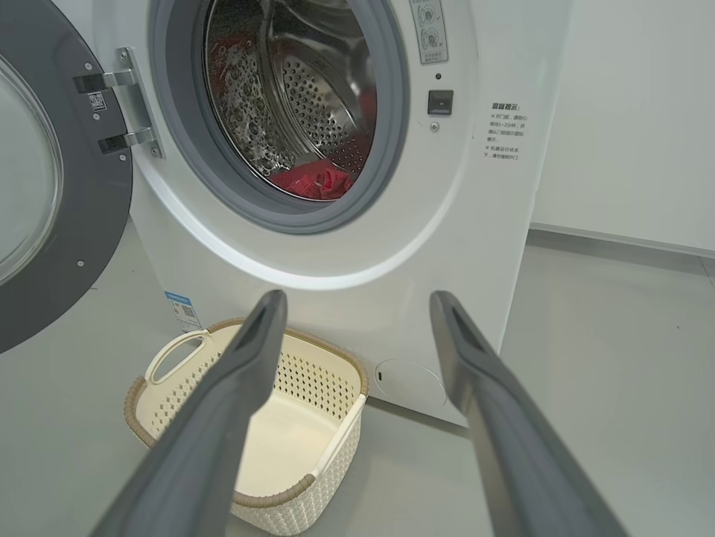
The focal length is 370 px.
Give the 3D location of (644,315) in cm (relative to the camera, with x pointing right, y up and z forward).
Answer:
(57.3, -9.5, 73.1)

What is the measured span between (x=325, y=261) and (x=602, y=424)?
0.48m

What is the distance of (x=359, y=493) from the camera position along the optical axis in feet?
1.49

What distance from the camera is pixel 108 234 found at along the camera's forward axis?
1.455 ft

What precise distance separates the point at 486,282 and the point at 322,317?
221mm

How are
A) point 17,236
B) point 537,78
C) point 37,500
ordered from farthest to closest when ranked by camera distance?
point 37,500, point 17,236, point 537,78

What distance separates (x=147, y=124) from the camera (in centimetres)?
46.7

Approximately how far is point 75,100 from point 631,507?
809 millimetres

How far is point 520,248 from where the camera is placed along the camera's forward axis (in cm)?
35.3

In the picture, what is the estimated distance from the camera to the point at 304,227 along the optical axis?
44.9 centimetres

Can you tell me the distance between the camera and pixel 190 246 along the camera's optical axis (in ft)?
1.72

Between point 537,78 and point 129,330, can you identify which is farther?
point 129,330

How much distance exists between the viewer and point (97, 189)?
0.42 m

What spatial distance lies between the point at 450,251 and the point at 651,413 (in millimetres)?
456

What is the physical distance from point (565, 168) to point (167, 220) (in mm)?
804

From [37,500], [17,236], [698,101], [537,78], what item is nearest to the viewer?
[537,78]

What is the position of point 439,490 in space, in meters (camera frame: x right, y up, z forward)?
(0.106, -0.290, 0.456)

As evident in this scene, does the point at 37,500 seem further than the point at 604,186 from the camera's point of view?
No

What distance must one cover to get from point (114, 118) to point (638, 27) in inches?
33.89

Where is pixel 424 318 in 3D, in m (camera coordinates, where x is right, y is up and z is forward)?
(0.079, -0.060, 0.434)

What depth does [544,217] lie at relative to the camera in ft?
2.93

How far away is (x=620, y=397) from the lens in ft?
1.87

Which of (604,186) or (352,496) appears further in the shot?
(604,186)
